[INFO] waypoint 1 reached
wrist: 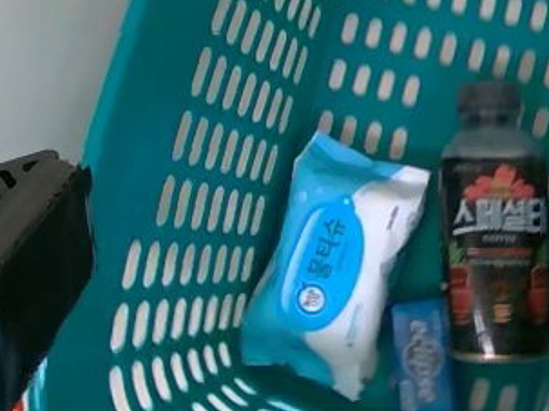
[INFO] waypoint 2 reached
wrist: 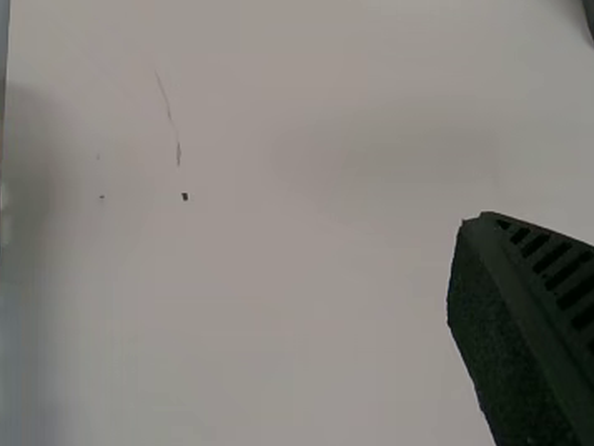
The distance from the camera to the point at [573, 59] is 547 mm.
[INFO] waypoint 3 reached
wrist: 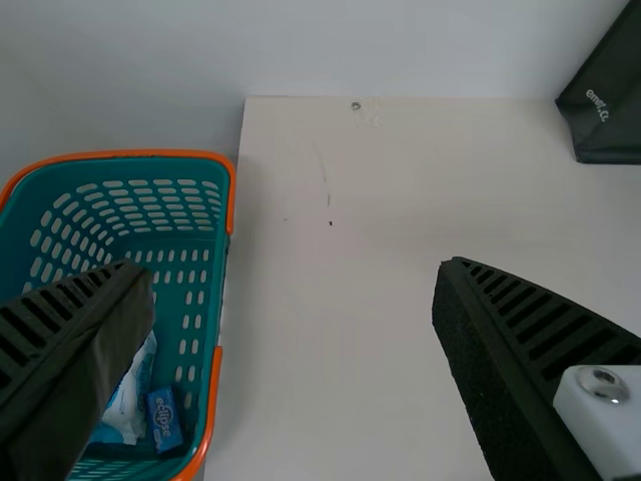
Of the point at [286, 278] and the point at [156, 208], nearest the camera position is the point at [286, 278].
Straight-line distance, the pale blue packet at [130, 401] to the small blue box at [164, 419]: 49 mm.
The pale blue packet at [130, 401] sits 489 mm from the camera.
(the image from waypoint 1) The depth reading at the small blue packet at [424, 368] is 448 mm.
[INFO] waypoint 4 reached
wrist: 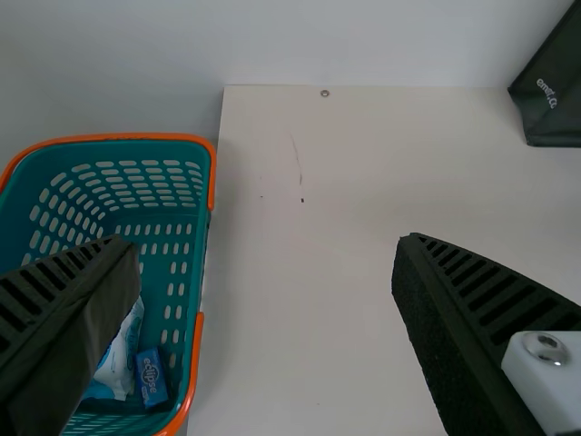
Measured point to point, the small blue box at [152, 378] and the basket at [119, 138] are 345 mm apart.
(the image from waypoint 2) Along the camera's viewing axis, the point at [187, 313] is 424 mm out.
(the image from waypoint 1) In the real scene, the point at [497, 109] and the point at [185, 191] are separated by 188 mm, point to point.
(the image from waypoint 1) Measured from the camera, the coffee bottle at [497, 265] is 395 mm away.
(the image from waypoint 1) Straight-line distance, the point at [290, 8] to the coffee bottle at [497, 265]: 200 mm.
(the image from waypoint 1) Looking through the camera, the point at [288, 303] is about 442 mm away.
